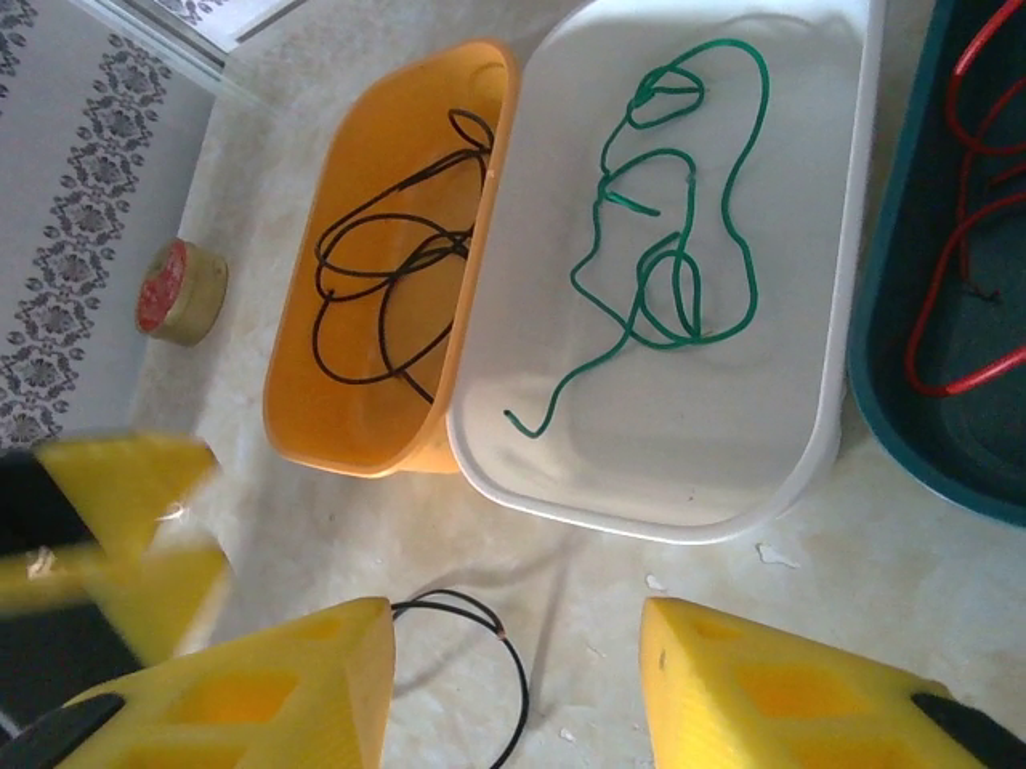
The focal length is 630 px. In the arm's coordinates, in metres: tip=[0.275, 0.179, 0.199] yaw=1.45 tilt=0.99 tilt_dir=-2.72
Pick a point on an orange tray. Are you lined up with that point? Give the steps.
Orange tray: pixel (369, 431)
Spot straight below the gripper: (822, 622)
Error right in the picture ≈ -0.255 m
Error up in the picture ≈ 0.117 m
Picture right, in the arm's axes = (cos(yaw), sin(yaw)) = (cos(1.45), sin(1.45)) = (0.121, 0.993)
Picture up, in the arm's axes = (-sin(yaw), cos(yaw)) = (-0.993, 0.121)
Move = error right × picture right + error up × picture up = -0.255 × (0.121, 0.993) + 0.117 × (-0.993, 0.121) = (-0.147, -0.239) m
Target = tip + move = (0.275, 0.179) + (-0.147, -0.239) = (0.128, -0.060) m
Distance to move = √((-0.147)² + (-0.239)²) = 0.281 m
Lined up (within 0.02 m)? 0.281 ≥ 0.02, so no
